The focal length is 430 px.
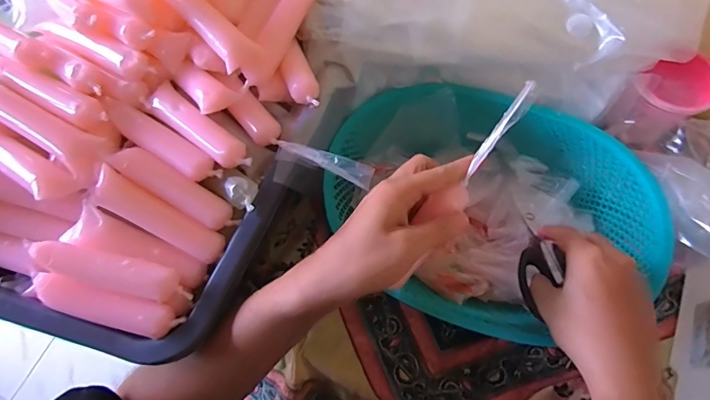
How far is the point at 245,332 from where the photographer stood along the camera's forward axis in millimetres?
322

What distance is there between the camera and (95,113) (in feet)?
1.180

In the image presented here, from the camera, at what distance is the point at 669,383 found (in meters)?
0.420

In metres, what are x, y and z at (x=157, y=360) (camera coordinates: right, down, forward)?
(-0.145, 0.118, 0.320)

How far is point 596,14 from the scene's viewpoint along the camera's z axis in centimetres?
41.5

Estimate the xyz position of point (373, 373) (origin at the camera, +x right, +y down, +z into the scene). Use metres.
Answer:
(0.019, 0.177, 0.439)

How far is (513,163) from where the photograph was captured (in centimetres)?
46.1

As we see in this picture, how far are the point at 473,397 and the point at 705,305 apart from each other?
23.1 cm

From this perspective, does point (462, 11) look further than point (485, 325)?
Yes

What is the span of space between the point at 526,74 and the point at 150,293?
15.43 inches

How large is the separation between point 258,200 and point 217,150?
0.051 metres

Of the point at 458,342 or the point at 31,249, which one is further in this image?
the point at 458,342

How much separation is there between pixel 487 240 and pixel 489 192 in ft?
0.177

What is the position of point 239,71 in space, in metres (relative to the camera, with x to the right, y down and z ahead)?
(-0.097, -0.109, 0.370)

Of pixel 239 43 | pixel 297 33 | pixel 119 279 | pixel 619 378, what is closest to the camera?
pixel 619 378

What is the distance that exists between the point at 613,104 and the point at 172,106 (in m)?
0.425

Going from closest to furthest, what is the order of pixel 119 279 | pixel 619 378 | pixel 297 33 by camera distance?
pixel 619 378 < pixel 119 279 < pixel 297 33

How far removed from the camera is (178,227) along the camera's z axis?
37.0 centimetres

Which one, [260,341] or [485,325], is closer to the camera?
[260,341]

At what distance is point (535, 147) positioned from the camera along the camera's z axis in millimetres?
468

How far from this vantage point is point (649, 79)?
1.331ft

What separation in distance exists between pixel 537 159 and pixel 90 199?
0.433m

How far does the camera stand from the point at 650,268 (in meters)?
0.378
